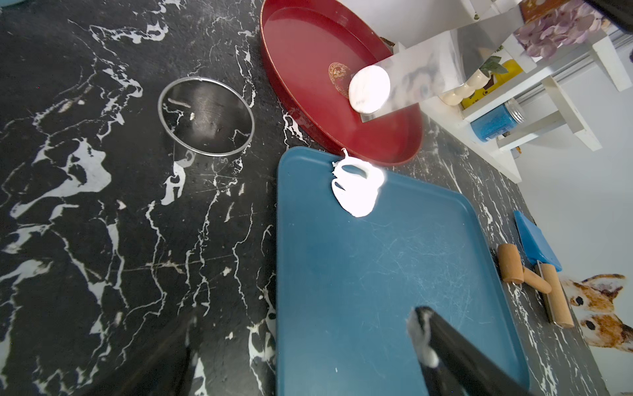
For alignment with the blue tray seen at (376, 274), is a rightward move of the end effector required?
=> yes
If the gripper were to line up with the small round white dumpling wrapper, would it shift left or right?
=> right
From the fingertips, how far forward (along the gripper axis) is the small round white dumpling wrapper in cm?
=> 29.2
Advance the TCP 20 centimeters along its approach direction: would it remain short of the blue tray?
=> no
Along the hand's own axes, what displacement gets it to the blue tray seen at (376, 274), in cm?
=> 7.4 right / 9.7 down / 11.8 forward
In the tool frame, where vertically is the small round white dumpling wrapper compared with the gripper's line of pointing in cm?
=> 6.8 up
